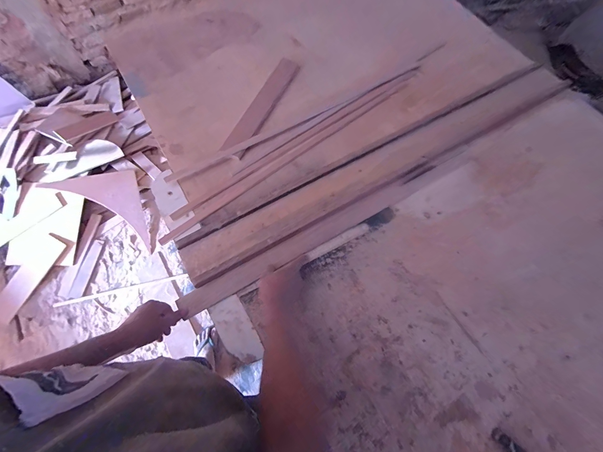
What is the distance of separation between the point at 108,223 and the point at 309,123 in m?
1.258

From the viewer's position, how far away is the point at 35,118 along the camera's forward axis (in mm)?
1508

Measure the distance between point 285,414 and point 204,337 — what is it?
860 millimetres

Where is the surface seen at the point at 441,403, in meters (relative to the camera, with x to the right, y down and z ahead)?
(0.278, 0.352, 0.553)

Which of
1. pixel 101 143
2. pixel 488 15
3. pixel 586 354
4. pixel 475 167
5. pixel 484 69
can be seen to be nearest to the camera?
pixel 586 354

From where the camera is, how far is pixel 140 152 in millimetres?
1608

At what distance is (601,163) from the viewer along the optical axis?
74.7cm

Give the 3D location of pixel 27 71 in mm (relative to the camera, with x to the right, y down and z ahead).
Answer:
(-1442, -812, 1469)

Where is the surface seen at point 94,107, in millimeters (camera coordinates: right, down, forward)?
(-1175, -672, 1589)

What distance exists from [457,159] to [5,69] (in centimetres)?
213.9

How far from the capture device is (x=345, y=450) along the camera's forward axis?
53.9 centimetres

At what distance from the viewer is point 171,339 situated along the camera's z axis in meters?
1.355

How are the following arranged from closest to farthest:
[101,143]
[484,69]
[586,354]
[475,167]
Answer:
1. [586,354]
2. [475,167]
3. [484,69]
4. [101,143]

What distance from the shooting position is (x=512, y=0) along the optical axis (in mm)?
1832

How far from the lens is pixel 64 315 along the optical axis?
130.5 centimetres

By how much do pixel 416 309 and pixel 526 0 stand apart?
7.652 feet

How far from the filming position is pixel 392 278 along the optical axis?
0.654m

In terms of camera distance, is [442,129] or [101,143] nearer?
[442,129]

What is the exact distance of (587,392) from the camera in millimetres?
539

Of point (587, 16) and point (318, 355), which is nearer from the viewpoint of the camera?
point (318, 355)

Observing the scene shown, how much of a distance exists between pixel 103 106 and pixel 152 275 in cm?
103.3

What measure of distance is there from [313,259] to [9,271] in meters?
1.578

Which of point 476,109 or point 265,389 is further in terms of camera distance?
point 476,109
